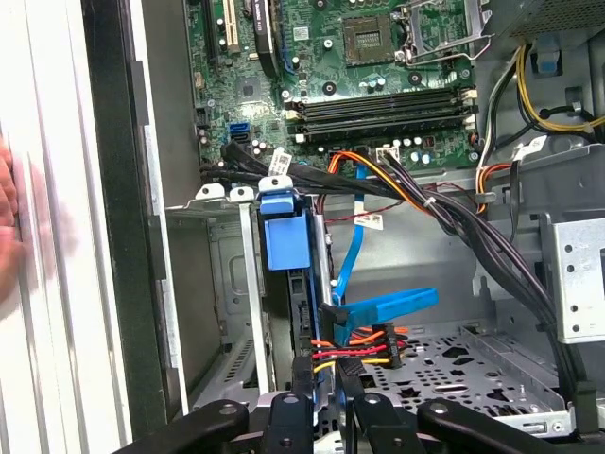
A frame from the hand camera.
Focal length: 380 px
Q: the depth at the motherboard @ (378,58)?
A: Roughly 32.5 centimetres
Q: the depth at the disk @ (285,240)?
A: Roughly 19.2 centimetres
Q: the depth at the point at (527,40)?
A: Roughly 30.1 centimetres
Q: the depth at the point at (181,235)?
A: Roughly 27.0 centimetres
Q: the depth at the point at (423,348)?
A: Roughly 31.2 centimetres
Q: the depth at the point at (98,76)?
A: Roughly 17.7 centimetres
